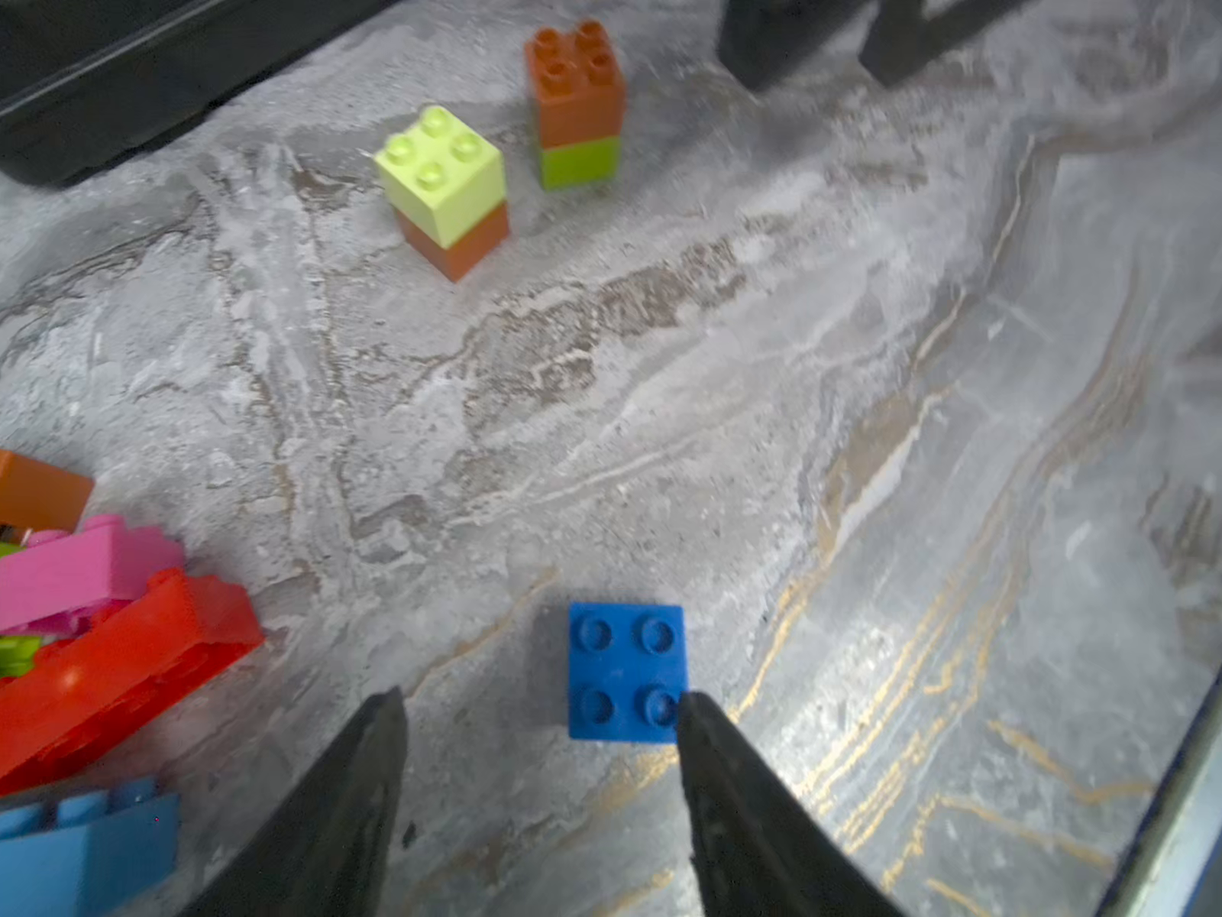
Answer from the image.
Checking: how far is the red brick at x=93, y=683 from my camera right now?
[a] 0.016 meters
[b] 0.129 meters
[c] 0.031 meters
[d] 0.064 meters
[b]
Measure the width of the small blue lego brick at x=627, y=672 from the image.
[a] 0.060 meters
[b] 0.031 meters
[b]
Camera-to-small blue lego brick at x=627, y=672 range?
[a] 0.086 meters
[b] 0.133 meters
[b]
